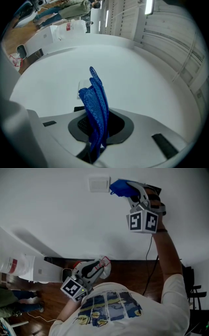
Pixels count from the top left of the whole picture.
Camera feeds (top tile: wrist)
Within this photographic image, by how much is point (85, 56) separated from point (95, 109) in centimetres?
50.4

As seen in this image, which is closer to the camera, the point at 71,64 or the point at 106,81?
the point at 106,81

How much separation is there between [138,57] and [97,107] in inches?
36.77

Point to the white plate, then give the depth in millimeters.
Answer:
[83, 83], 211 millimeters

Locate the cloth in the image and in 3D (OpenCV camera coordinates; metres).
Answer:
(96, 102), at (-0.013, 0.031, 0.080)

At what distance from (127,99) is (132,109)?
41mm

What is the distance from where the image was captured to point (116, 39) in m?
1.02

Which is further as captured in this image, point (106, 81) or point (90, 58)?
point (90, 58)

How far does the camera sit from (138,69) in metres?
0.36

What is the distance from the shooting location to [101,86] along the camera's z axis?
3.85 inches

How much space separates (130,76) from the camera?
286mm

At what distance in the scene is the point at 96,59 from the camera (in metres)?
0.40

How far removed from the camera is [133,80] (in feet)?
0.87

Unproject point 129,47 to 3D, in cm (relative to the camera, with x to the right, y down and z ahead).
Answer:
(75.6, -107.7, 118.8)

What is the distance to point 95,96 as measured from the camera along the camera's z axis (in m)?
0.08

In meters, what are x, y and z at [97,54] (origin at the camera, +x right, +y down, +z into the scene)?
(-0.082, -0.334, 0.507)

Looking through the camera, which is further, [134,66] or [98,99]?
[134,66]

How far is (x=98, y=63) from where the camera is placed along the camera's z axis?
1.176 feet

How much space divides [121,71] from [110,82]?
0.14m
